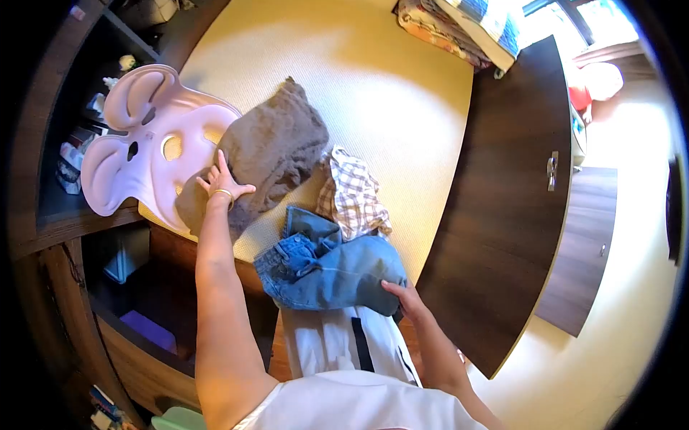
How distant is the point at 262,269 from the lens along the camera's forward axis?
0.584 meters

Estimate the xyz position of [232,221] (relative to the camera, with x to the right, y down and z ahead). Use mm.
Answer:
(-307, 18, 554)

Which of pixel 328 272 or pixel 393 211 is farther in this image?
pixel 393 211

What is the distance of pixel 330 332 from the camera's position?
0.602 meters

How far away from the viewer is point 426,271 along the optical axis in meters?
0.714

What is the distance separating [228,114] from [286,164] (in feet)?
0.782

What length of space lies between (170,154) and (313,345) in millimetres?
738

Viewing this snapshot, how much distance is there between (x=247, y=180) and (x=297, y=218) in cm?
17.2

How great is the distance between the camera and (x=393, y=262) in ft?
1.655

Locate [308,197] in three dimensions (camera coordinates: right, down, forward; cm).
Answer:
(-10.3, -5.1, 62.4)

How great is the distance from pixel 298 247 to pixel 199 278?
313 millimetres

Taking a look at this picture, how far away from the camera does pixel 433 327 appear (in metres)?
0.407

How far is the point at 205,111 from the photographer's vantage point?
0.509m

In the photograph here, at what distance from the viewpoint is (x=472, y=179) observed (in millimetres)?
654

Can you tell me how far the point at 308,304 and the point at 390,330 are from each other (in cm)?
36.7

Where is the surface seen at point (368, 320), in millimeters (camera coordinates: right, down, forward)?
(83, 362, 698)

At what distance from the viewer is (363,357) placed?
47.1 cm

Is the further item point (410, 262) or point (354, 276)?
point (410, 262)

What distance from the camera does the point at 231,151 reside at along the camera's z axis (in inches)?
20.59

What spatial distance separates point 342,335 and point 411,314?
0.236 metres
